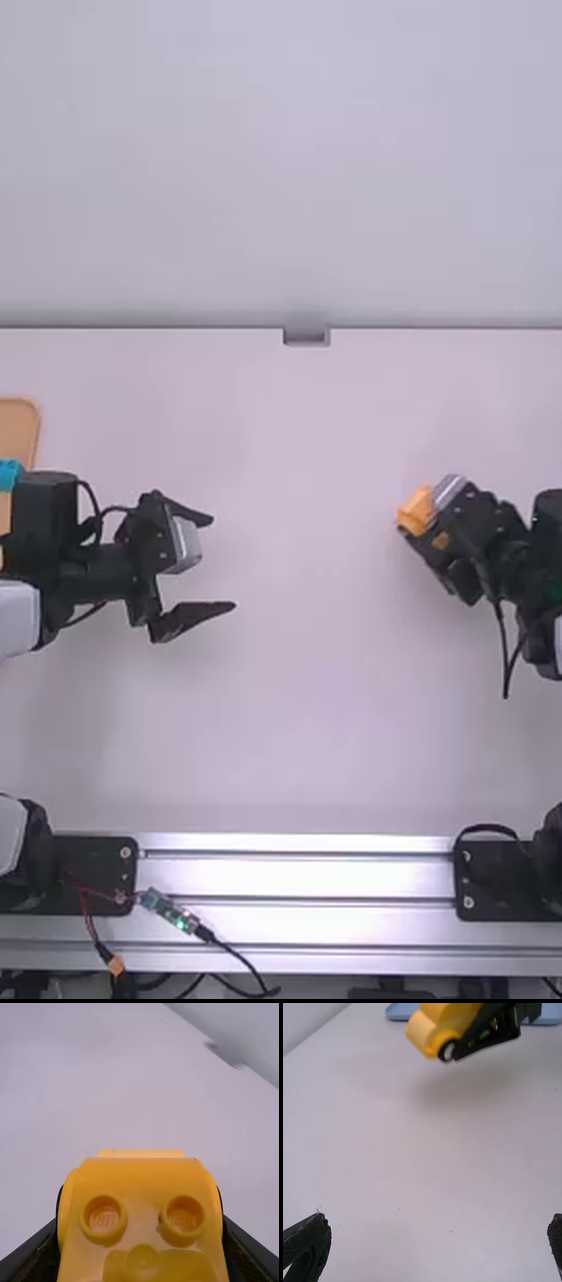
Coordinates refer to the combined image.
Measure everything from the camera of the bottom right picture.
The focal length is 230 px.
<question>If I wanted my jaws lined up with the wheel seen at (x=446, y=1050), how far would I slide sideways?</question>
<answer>Right: 1.1 centimetres</answer>
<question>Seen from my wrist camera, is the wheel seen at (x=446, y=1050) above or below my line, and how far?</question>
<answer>Up: 5.6 centimetres</answer>
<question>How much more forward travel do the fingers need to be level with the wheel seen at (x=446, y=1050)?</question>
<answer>Approximately 19.3 centimetres</answer>
